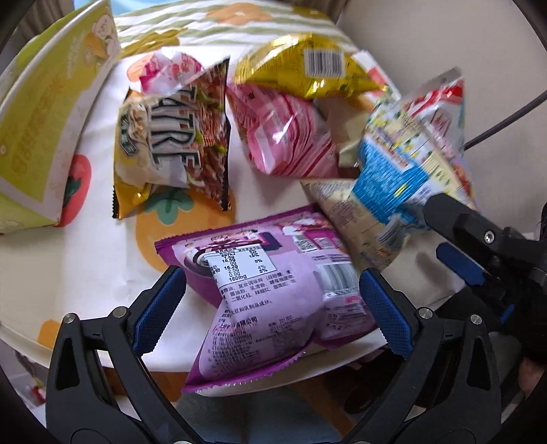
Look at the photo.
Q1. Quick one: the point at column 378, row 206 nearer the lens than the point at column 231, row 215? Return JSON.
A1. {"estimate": true}

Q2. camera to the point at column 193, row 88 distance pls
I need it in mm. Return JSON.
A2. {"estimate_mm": 128}

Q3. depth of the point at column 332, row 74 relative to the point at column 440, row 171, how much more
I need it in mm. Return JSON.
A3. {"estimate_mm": 25}

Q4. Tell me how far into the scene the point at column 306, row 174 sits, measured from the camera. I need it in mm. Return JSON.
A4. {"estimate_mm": 169}

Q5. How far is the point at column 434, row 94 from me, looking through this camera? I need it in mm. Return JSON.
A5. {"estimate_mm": 129}

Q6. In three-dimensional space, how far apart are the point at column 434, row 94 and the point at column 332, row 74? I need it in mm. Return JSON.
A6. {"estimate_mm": 100}

